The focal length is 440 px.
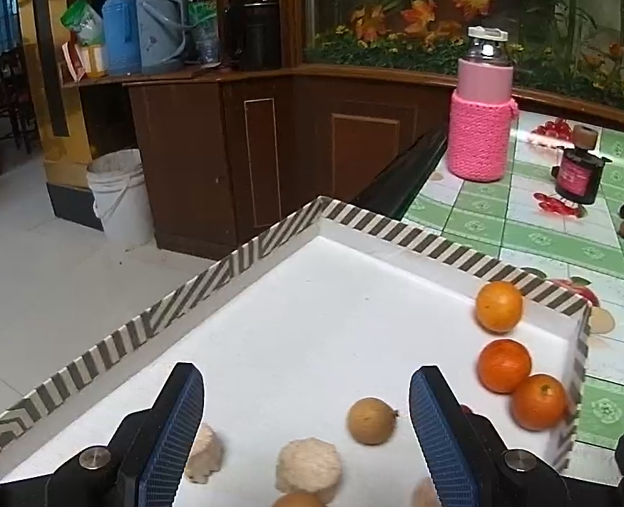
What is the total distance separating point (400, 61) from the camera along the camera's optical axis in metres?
1.278

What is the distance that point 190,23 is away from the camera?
1375mm

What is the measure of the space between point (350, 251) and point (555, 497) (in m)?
0.294

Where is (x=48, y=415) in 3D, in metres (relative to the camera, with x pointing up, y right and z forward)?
(-0.080, -0.132, 0.181)

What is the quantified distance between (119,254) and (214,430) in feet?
5.853

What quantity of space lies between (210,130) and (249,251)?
124.8 cm

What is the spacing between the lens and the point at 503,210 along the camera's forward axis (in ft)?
1.482

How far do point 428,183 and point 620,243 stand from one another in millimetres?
237

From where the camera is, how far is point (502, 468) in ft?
0.237

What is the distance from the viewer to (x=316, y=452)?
0.599ft

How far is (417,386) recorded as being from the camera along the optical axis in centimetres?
11.4

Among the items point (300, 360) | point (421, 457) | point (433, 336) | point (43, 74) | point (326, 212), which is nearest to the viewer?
point (421, 457)

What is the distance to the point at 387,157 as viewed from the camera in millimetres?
1428

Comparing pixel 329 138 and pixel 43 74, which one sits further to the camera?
pixel 43 74

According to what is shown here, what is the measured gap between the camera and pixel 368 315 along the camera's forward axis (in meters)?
0.292

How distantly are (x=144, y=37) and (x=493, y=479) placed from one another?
1610 mm

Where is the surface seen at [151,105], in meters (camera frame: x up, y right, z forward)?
(0.540, -0.579, 1.460)

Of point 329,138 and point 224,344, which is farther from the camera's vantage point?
point 329,138

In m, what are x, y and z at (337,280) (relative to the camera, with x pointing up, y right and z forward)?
(-0.020, 0.019, 0.321)

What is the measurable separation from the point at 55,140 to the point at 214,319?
2079 mm

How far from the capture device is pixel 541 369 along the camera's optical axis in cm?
25.3

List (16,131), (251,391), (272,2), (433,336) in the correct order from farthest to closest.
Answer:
(16,131) > (272,2) > (433,336) > (251,391)

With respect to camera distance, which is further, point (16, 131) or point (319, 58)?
point (16, 131)
